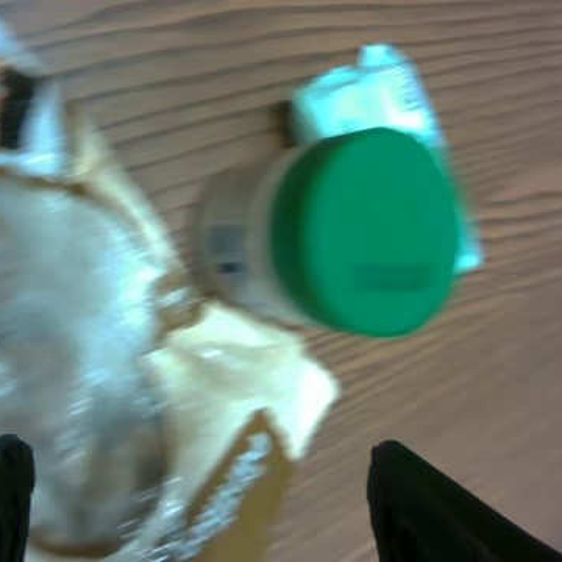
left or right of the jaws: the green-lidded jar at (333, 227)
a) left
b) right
b)
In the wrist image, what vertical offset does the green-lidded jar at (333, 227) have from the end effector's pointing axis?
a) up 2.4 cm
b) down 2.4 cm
a)
